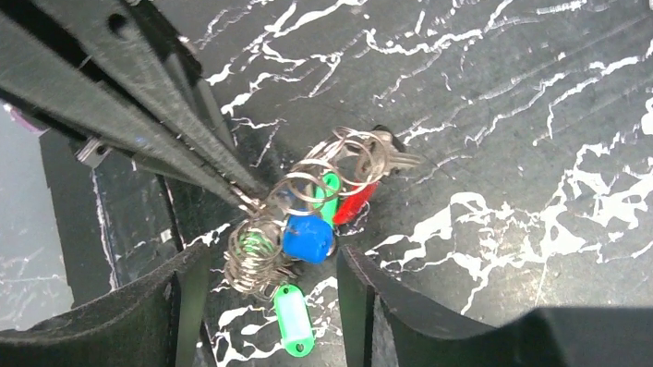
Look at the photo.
### If a person carried the blue key located at (308, 237) to the green key located at (297, 339), would they be moving it farther from the camera or closer to the camera?
farther

### Moving the blue key located at (308, 237) toward the green key located at (297, 339): up or down, as seen in the picture?
down

### Tell me: right or left, which direction moves the gripper away from the green key located at (297, 339)?
left

### Judging by the photo, is the blue key located at (308, 237) left of the gripper fingertips or right of them?
right

